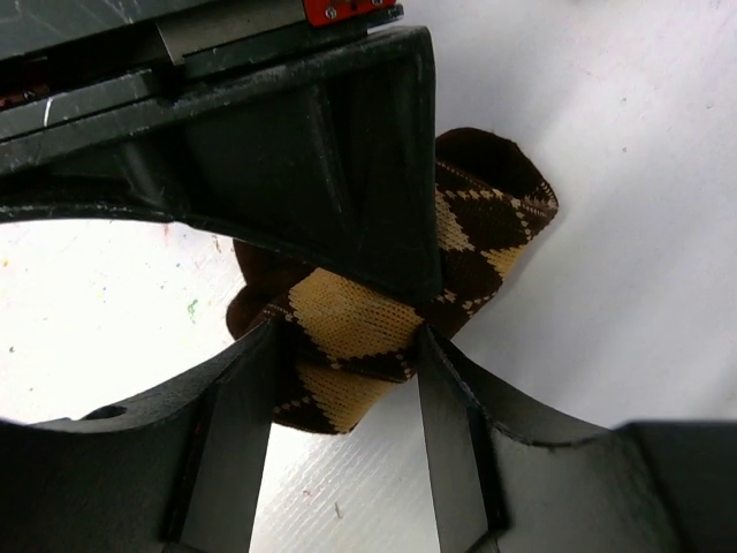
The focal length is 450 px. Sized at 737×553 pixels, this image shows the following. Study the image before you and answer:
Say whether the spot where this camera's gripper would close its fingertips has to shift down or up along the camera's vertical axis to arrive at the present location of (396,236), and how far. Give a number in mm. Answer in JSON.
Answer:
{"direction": "up", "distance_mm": 29}

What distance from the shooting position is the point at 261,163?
0.326 ft

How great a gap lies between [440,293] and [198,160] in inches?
3.14

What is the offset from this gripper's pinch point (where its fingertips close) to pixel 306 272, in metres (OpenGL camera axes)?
(-0.017, 0.020, -0.023)

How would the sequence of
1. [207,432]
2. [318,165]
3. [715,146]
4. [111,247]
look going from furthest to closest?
[111,247]
[715,146]
[318,165]
[207,432]

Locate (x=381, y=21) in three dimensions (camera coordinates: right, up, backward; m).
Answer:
(0.003, 0.054, -0.093)

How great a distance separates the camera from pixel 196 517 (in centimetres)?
7.8

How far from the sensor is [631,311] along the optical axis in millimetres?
164

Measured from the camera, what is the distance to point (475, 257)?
0.14 m

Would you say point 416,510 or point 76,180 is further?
point 416,510

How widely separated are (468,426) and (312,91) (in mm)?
69

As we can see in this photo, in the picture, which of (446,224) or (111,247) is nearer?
(446,224)

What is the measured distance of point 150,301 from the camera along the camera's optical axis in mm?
206

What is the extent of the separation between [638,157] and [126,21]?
0.552 ft

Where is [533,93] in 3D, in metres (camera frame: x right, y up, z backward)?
(0.065, 0.072, -0.174)

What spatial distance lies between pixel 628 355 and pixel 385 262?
0.341ft

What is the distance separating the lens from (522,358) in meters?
0.17

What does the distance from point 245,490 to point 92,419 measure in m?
0.05

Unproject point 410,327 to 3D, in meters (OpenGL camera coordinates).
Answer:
(0.014, -0.015, -0.143)

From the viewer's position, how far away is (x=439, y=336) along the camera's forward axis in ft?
0.43

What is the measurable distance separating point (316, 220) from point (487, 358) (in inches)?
3.81

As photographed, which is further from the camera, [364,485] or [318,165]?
[364,485]

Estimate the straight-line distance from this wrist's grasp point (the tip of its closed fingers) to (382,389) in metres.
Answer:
0.02

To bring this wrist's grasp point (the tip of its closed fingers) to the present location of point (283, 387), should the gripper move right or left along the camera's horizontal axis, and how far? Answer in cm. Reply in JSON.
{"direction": "left", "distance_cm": 2.1}

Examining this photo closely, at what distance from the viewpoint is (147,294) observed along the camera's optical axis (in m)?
0.21

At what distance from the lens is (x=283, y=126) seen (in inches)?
3.72

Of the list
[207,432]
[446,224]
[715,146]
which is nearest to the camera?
[207,432]
